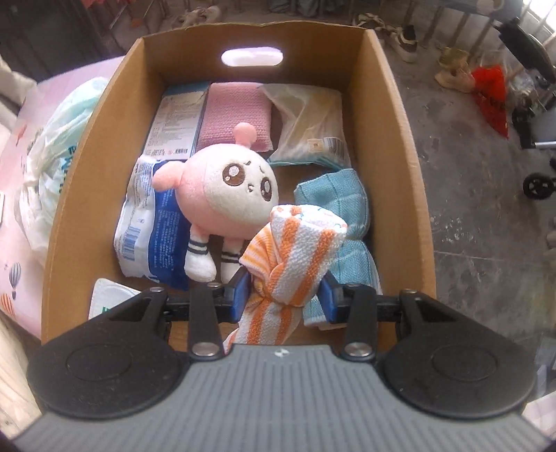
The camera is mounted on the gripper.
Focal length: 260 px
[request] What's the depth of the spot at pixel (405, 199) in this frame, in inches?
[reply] around 6.7 inches
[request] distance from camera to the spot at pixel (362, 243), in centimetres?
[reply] around 22.4 centimetres
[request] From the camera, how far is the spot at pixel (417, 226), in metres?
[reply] around 0.153 metres
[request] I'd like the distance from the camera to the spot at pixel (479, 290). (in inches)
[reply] around 27.1 inches
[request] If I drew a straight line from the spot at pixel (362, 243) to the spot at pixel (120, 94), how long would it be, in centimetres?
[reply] around 29.9 centimetres
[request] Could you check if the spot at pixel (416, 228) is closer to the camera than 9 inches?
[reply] yes
